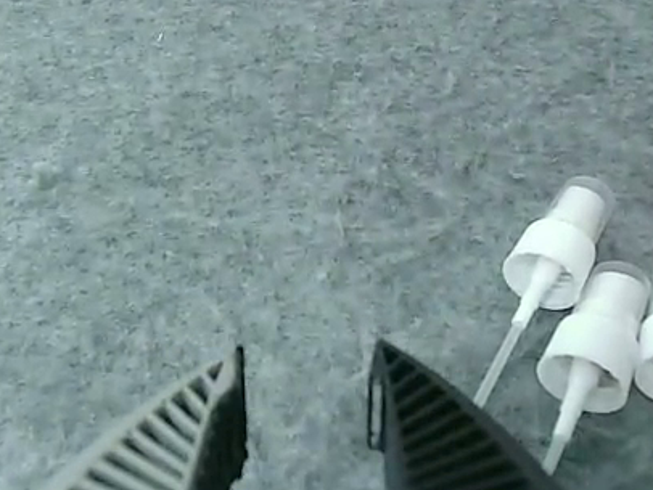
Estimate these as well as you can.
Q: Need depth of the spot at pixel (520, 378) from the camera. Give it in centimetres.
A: 19.2 centimeters
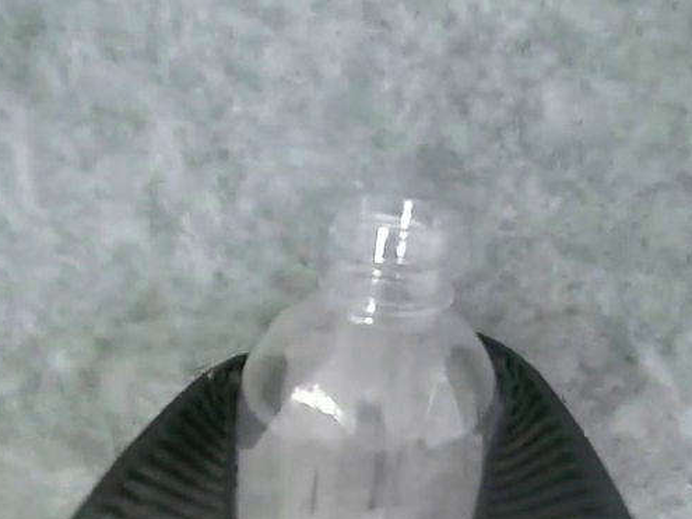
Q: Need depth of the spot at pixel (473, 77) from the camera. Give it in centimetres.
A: 11.2 centimeters
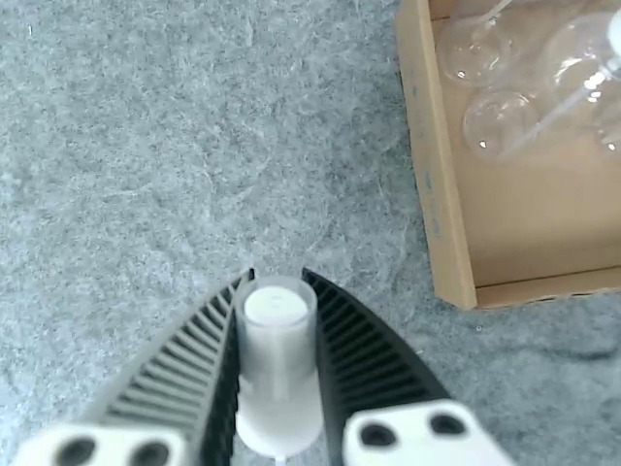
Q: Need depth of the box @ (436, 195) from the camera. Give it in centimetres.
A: 22.9 centimeters
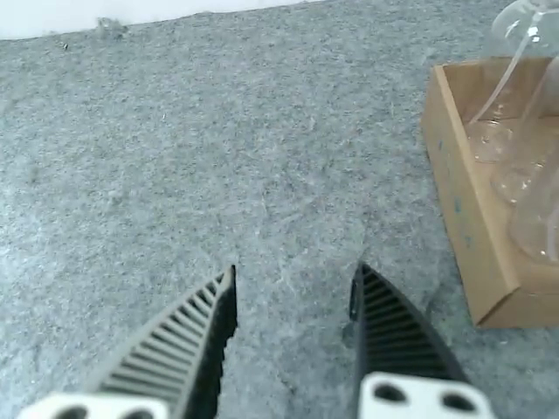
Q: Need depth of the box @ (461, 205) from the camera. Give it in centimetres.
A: 22.9 centimeters
